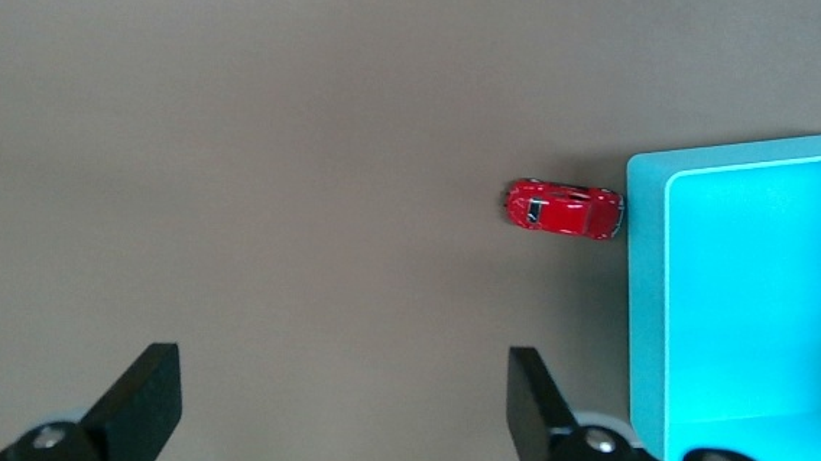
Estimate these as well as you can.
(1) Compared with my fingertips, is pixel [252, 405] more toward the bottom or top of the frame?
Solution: bottom
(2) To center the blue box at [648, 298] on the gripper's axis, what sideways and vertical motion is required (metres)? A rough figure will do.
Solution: right by 0.25, down by 0.11
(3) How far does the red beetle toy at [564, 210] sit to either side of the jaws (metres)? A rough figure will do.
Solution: right by 0.18
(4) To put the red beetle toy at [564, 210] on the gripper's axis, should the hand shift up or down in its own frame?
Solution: down
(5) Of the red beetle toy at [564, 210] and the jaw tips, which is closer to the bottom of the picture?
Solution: the jaw tips
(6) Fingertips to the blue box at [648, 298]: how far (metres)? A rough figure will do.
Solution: 0.42
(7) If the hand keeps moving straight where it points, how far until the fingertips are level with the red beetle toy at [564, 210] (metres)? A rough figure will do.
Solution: 0.34
